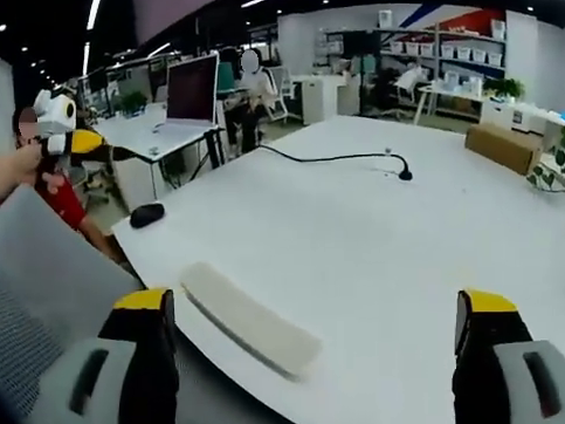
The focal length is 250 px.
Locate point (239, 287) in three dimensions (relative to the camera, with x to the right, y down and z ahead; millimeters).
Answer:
(-70, 121, 380)

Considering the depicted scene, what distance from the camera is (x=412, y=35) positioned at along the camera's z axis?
13.351 feet

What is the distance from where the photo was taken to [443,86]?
8.319 feet

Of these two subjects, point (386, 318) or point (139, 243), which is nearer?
point (386, 318)

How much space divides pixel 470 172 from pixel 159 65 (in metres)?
5.125

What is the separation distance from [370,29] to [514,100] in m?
4.272

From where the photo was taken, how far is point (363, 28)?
470.1 centimetres

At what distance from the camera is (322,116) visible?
3.692 meters

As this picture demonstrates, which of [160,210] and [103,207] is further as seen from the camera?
[103,207]

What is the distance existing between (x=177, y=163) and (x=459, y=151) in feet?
7.947

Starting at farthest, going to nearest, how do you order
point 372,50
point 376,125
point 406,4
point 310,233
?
point 406,4, point 372,50, point 376,125, point 310,233

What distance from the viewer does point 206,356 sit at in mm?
289

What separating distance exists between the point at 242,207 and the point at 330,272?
278 mm

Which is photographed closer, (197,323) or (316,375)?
(316,375)

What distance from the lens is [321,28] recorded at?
511.1 cm

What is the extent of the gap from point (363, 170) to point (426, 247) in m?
0.340

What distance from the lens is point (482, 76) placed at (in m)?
3.228

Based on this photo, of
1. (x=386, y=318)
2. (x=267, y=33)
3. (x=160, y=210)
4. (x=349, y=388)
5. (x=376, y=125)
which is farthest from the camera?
(x=267, y=33)

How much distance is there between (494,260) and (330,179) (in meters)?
0.449

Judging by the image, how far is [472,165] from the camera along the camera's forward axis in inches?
24.39

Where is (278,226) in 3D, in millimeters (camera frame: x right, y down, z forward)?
(-7, 30, 503)

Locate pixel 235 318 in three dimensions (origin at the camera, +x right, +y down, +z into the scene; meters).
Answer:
(-0.070, 0.153, 0.331)

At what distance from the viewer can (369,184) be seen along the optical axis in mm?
604
